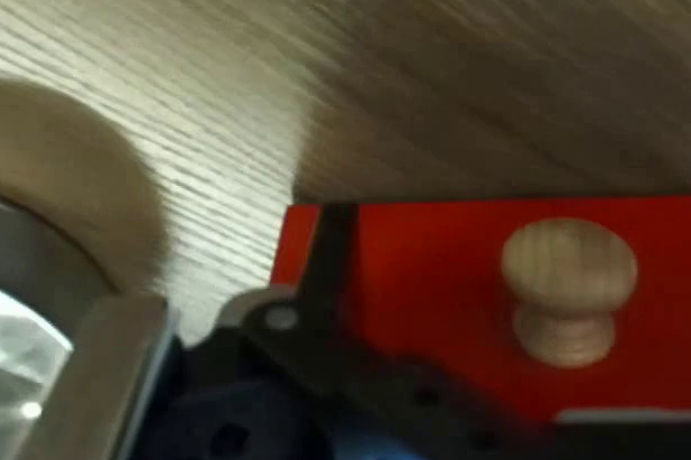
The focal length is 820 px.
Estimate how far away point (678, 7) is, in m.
0.175
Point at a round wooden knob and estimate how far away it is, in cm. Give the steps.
Pixel: (568, 270)
Edges: (569, 217), (569, 368)
Apparent span = 368 - 217 = 151 px
Physical span: about 2.9 cm
Depth = focal length * physical span / apparent span = 820 * 2.9 / 151 = 15.7 cm
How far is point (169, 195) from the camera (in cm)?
20.2
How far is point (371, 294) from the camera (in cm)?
16.5
